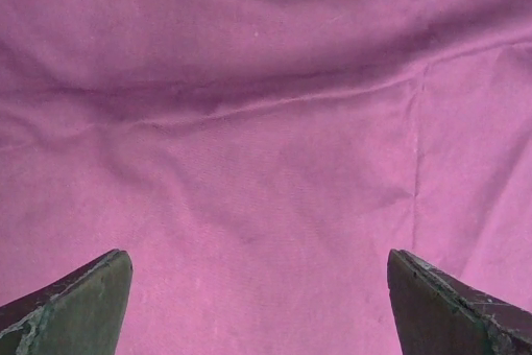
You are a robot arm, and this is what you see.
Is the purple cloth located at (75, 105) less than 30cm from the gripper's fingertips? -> Yes
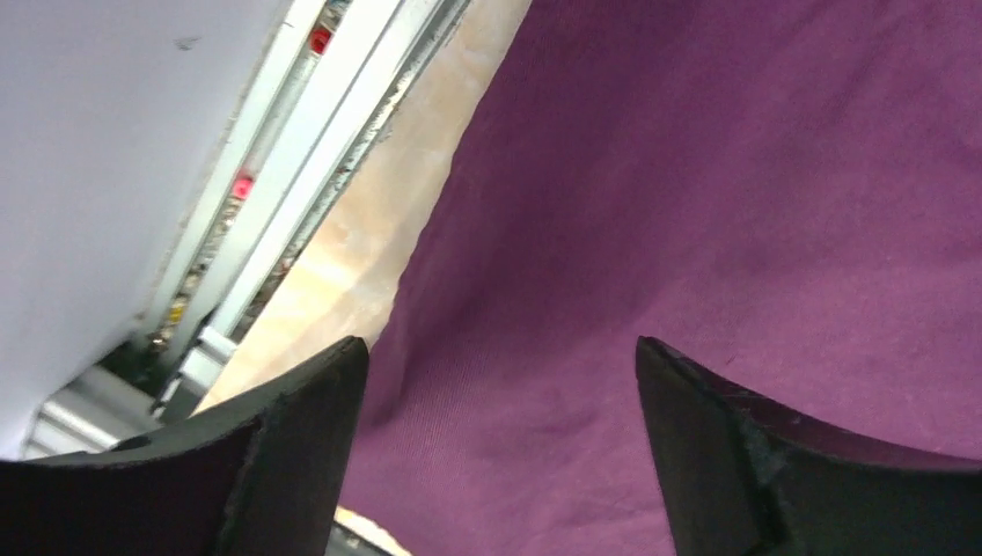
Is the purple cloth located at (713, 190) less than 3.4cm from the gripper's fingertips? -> No
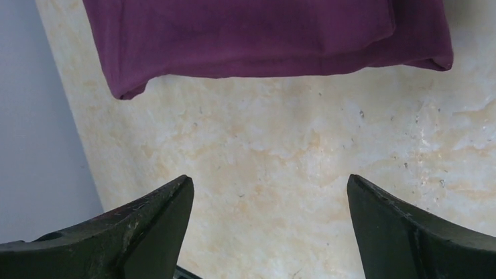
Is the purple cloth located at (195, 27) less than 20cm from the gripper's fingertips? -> Yes
